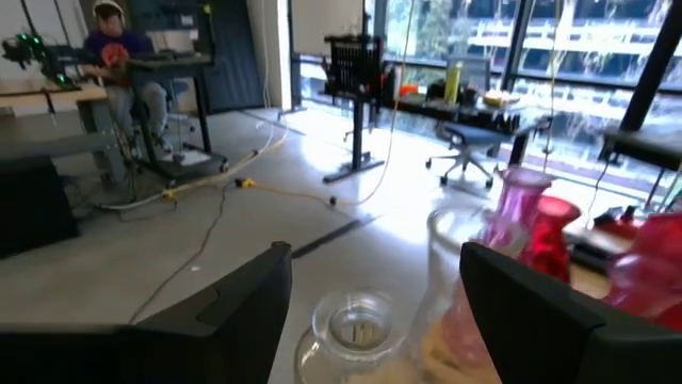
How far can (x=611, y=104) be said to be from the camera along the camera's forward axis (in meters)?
2.811

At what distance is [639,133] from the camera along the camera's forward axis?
3.107 ft

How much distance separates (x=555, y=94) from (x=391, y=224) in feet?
6.396

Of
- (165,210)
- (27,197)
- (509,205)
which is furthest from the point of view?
(165,210)

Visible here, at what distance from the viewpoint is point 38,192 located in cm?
202.0

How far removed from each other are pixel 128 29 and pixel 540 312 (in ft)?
11.806

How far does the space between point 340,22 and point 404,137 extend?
151.9 cm

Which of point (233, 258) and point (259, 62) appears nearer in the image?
point (233, 258)

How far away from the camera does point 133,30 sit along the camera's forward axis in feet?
9.182

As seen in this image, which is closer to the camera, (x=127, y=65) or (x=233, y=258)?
(x=233, y=258)

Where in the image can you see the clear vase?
(357,331)

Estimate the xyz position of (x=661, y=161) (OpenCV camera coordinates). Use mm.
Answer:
(805, -86, 866)

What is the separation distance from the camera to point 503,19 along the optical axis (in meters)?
3.071

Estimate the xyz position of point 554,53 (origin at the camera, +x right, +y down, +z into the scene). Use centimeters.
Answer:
(177.0, -119.1, 287.2)

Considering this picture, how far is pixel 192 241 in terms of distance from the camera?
2248 mm

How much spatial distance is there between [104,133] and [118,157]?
0.232 m

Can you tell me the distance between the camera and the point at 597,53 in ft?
9.073

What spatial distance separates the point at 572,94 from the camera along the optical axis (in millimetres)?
2952
